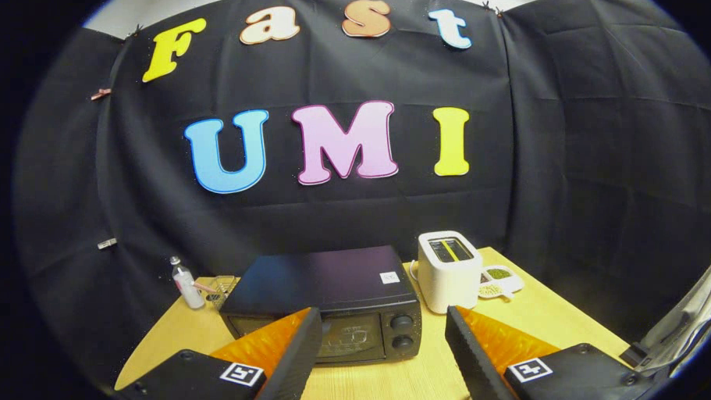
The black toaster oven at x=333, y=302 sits 354 mm from the camera.
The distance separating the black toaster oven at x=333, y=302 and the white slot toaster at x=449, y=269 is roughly 262 mm.
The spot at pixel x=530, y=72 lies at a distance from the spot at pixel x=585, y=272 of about 1051 mm.
